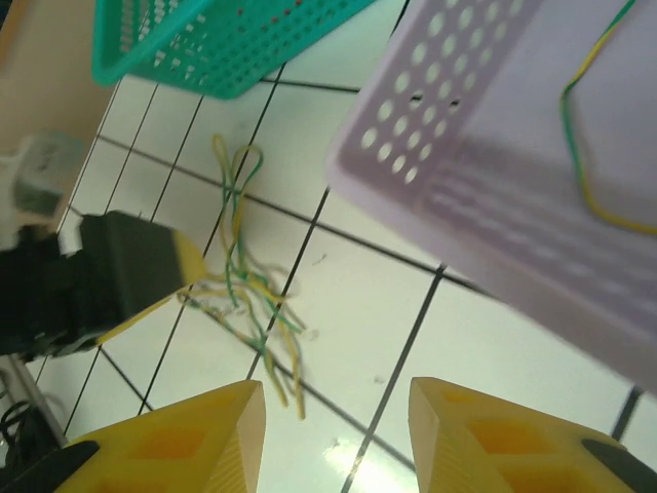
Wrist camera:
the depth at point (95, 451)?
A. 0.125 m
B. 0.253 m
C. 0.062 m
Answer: C. 0.062 m
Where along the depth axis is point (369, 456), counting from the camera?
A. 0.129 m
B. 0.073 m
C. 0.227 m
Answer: C. 0.227 m
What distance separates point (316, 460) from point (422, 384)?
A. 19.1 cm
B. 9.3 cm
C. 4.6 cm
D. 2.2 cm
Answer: A. 19.1 cm
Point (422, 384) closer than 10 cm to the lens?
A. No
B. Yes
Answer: B. Yes
